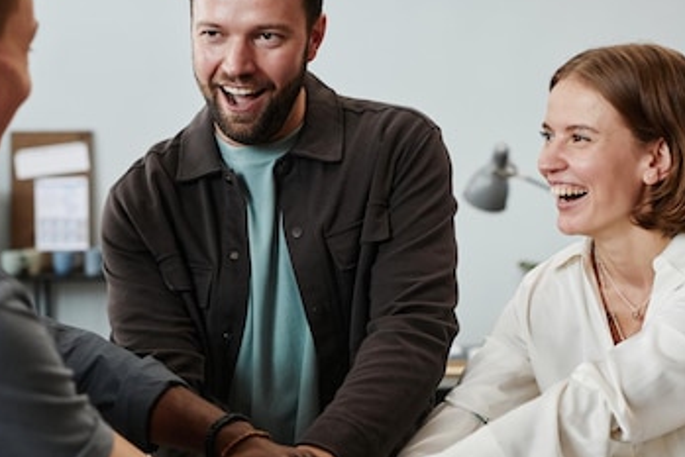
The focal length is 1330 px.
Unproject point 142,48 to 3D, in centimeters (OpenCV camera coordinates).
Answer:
(-91, -82, 607)

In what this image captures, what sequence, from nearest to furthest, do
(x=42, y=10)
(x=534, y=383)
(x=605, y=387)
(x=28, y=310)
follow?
(x=28, y=310), (x=605, y=387), (x=534, y=383), (x=42, y=10)

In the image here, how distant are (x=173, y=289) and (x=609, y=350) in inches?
24.3

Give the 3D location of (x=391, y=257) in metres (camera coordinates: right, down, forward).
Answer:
(0.07, 0.04, 1.88)

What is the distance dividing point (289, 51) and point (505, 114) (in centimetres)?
445

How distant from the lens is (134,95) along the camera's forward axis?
19.9 ft

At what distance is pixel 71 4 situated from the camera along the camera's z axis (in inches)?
237

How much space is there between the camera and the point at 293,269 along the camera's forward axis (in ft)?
6.18

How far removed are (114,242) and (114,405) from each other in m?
0.34

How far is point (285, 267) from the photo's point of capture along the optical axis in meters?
1.90

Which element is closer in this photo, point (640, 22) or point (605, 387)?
point (605, 387)

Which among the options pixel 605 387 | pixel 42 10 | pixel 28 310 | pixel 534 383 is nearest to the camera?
pixel 28 310

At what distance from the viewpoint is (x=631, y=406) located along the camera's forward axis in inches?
66.8

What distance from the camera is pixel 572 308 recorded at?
6.26 ft

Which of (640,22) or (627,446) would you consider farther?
(640,22)

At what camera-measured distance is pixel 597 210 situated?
1.84 metres

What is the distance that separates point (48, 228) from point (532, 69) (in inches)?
92.3

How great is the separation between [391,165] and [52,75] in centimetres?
441

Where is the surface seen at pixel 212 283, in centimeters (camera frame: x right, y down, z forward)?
(-19, 8, 190)

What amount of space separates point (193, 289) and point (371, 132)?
34 cm

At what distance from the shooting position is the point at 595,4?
6.22m

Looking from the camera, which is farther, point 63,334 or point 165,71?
point 165,71

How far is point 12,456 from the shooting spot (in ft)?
3.35
